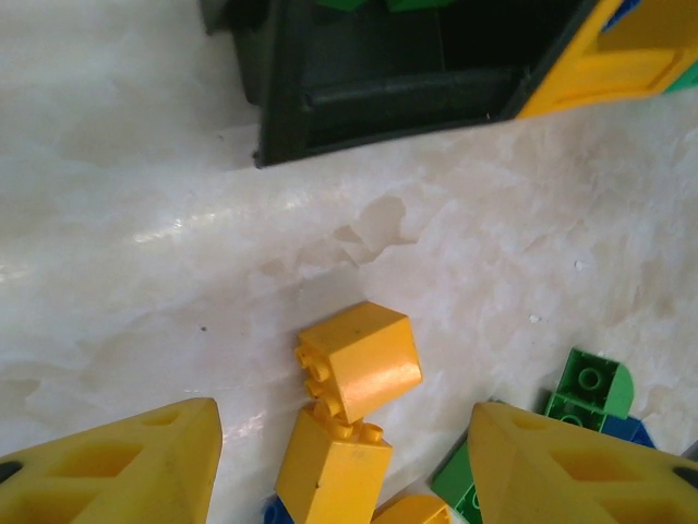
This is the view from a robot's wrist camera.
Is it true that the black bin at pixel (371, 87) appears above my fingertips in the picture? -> Yes.
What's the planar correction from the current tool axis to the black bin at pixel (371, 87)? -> It's 8 mm right and 63 mm up in the gripper's frame.
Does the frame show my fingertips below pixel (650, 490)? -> No.
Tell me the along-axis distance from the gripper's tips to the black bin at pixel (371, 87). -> 83 mm ahead.
